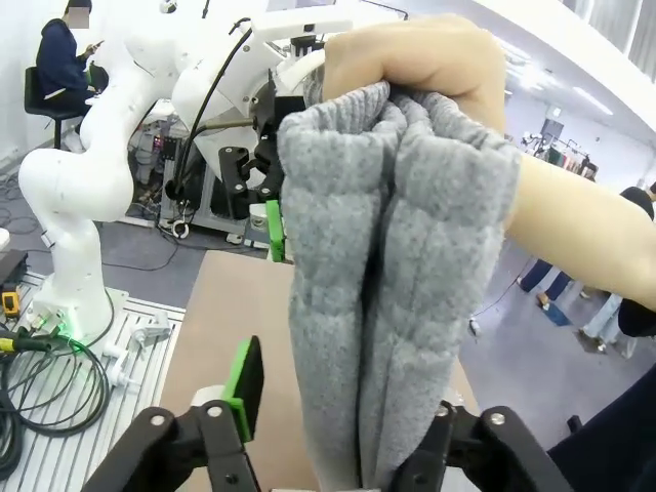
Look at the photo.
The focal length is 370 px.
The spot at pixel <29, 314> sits 2.0 feet from the camera.
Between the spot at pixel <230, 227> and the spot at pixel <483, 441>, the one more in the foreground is the spot at pixel <483, 441>.
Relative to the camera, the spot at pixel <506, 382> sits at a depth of 6.7 feet.
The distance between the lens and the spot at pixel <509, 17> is 9.5 feet.
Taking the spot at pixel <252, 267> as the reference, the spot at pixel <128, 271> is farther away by 3.4 feet.
